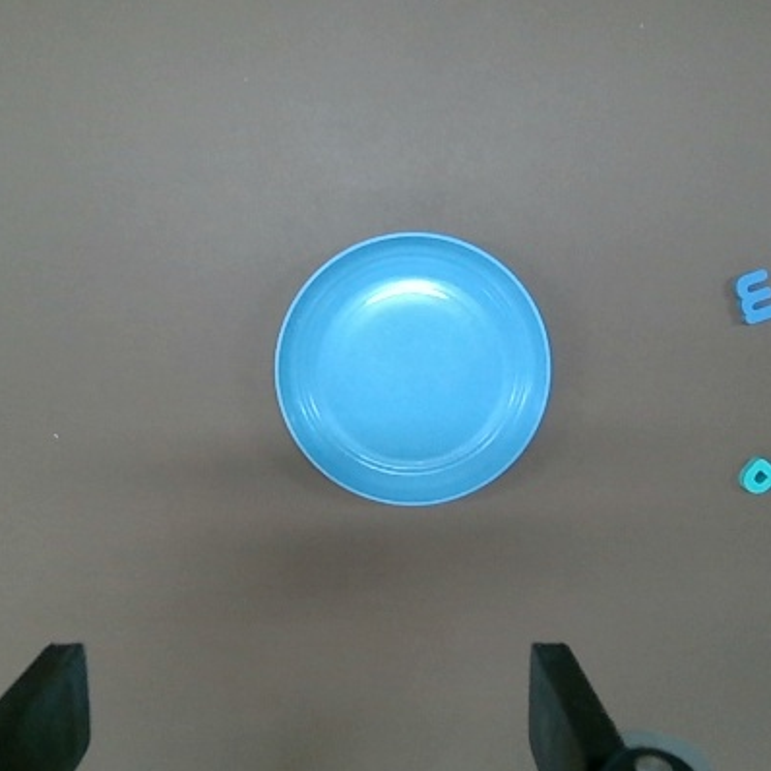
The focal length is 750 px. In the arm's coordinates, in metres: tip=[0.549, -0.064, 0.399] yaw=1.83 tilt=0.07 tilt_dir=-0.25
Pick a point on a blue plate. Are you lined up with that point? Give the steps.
Blue plate: at (411, 353)
Spot straight below the gripper: (364, 378)
Offset right in the picture: about 0.036 m
Offset up in the picture: about 0.018 m
Picture right, in the arm's axes = (cos(yaw), sin(yaw)) = (cos(1.83), sin(1.83)) = (-0.256, 0.967)
Picture up, in the arm's axes = (-sin(yaw), cos(yaw)) = (-0.967, -0.256)
Move = offset right * picture right + offset up * picture up = 0.036 * (-0.256, 0.967) + 0.018 * (-0.967, -0.256) = (-0.027, 0.030) m
New position = tip + move = (0.549, -0.064) + (-0.027, 0.030) = (0.522, -0.034) m
Distance to move = sqrt((-0.027)^2 + 0.030^2) = 0.040 m
Lined up (within 0.02 m)? 0.040 >= 0.02, so no
